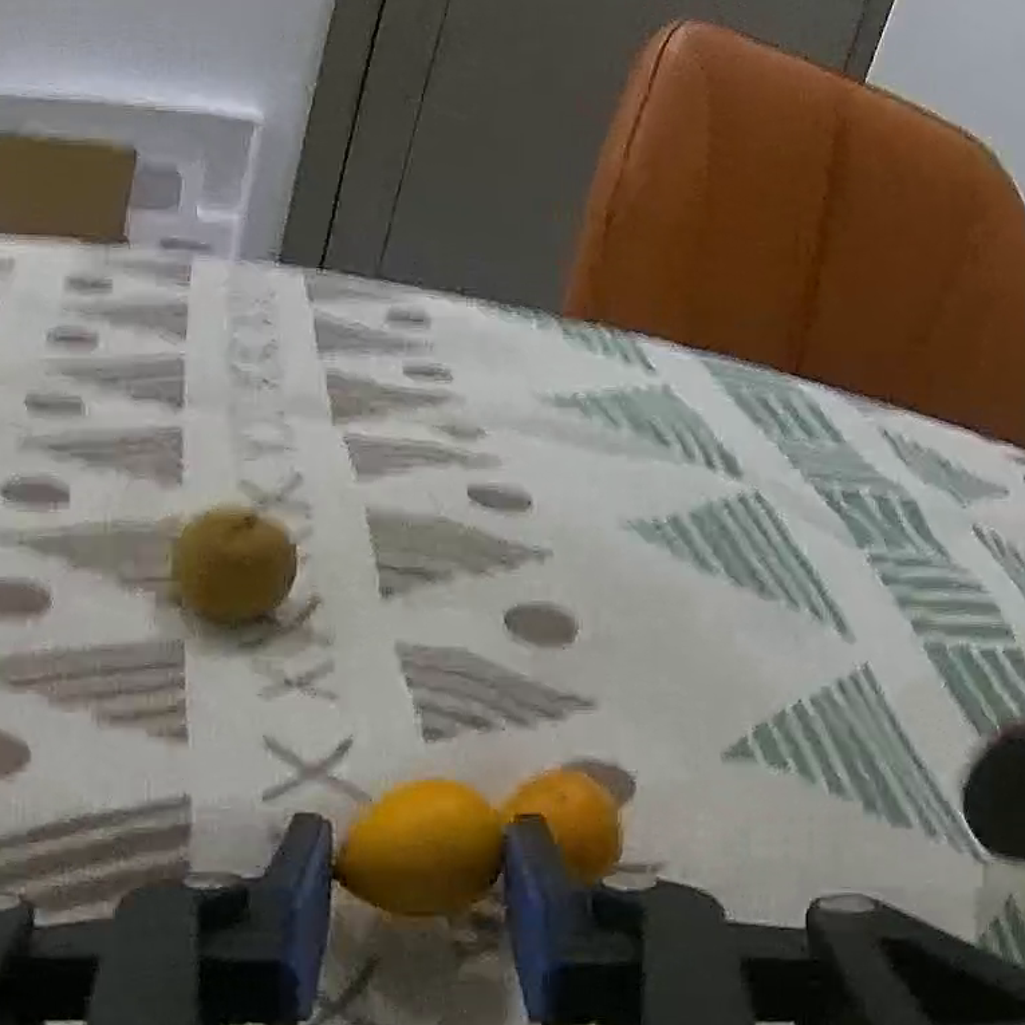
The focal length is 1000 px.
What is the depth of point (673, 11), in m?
1.344
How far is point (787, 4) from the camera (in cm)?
133.9
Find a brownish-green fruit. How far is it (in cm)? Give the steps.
Pixel: (236, 563)
Endpoints: (172, 566), (296, 566)
Size in the image = 296 - 172 = 124 px
Real size ≈ 2.7 cm
Distance from the camera = focal length × real size / size in the image = 1000 × 2.7 / 124 = 21.8 cm
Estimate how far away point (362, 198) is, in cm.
150.2
